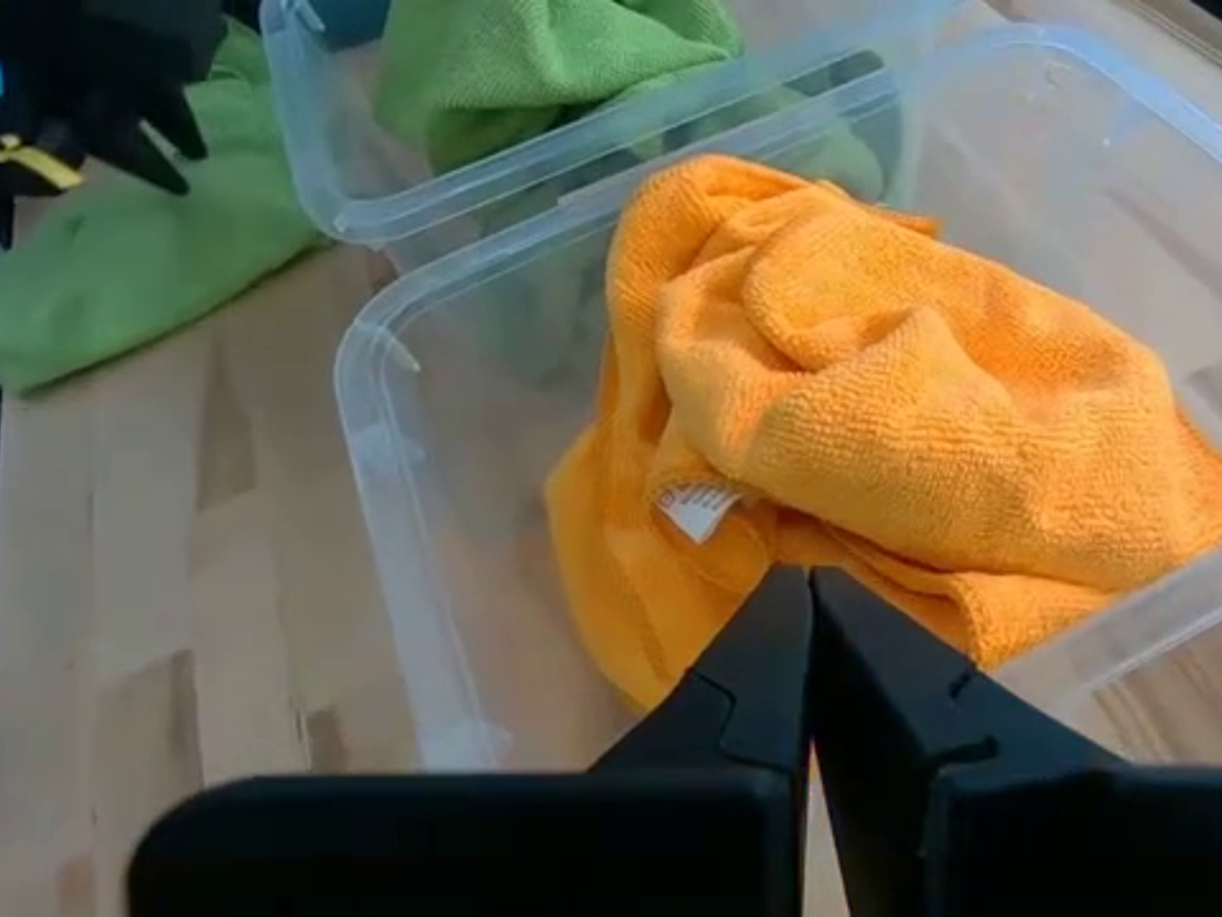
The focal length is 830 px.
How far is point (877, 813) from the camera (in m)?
0.07
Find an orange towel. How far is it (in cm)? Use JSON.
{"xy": [950, 444], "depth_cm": 18.1}
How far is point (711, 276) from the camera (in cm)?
23.5
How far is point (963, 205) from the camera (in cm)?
32.7
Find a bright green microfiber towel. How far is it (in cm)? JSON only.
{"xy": [141, 255], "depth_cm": 47.3}
